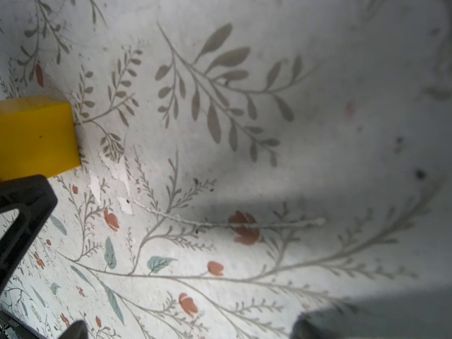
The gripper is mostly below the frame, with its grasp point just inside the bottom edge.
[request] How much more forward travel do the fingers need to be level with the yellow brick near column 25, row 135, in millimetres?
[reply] 57
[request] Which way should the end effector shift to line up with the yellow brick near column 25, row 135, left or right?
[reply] left
